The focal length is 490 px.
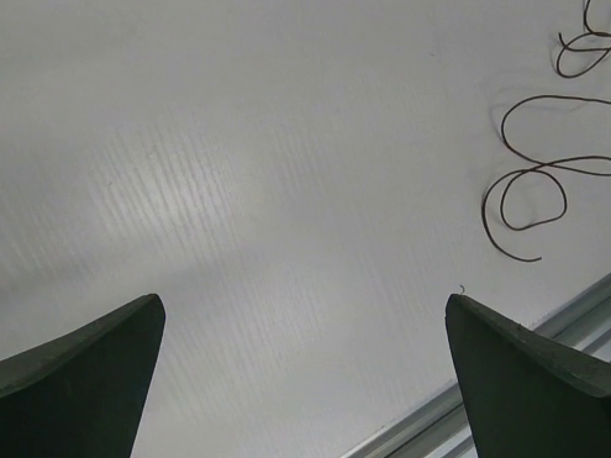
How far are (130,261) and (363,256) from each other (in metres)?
0.14

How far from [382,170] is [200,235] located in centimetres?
12.6

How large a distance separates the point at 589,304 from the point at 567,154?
13.5 cm

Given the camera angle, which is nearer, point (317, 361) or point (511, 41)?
point (317, 361)

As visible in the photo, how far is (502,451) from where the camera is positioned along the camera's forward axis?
10.6cm

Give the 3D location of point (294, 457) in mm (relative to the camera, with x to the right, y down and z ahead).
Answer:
(-7, 142, 294)

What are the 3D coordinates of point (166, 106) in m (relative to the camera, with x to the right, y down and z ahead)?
(-0.073, -0.063, 0.255)

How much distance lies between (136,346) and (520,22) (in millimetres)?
371

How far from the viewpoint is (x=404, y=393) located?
332 millimetres

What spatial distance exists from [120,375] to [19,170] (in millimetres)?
154

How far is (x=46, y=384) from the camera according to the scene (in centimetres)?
8.4

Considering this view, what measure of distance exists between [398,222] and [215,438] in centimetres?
17.6

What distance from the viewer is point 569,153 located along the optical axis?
401 millimetres

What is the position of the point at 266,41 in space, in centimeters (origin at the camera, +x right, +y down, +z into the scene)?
(-2.2, -10.6, 27.9)

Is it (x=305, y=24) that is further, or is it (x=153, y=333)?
(x=305, y=24)

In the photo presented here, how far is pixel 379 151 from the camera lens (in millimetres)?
316

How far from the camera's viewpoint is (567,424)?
79 mm

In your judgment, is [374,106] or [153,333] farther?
[374,106]

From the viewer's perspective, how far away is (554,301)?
0.40 metres

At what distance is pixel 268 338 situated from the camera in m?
0.28

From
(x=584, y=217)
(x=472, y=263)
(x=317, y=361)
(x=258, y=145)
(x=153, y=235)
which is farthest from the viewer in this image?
(x=584, y=217)

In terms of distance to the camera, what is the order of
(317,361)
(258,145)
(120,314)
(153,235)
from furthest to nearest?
(317,361) → (258,145) → (153,235) → (120,314)

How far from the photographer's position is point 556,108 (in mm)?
392
